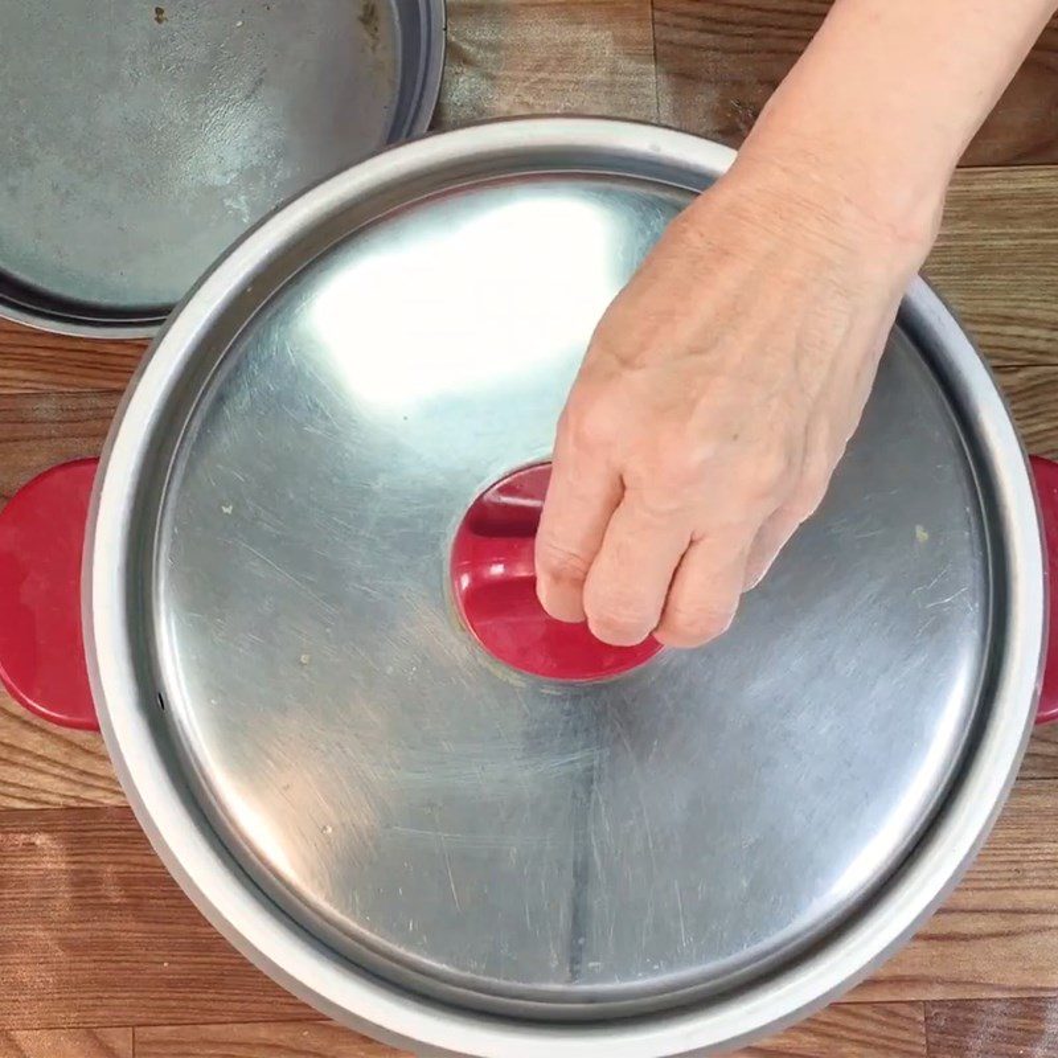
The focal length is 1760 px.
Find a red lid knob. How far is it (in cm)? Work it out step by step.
Pixel: (516, 594)
Edges: (474, 501), (574, 679)
Span in pixels = √((574 - 474)² + (679 - 501)²) = 204 px
Physical span ≈ 6.4 cm
Distance from the camera = focal length · physical span / span in pixels = 1760 · 6.4 / 204 = 55.2 cm
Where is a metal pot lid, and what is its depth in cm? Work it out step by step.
Pixel: (466, 742)
Edges: (135, 392), (962, 854)
Span in pixels = √((962 - 135)² + (854 - 392)²) = 947 px
Physical span ≈ 30.0 cm
Distance from the camera = focal length · physical span / span in pixels = 1760 · 30.0 / 947 = 55.8 cm
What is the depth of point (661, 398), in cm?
46.1
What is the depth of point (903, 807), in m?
0.550
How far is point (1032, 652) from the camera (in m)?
0.546
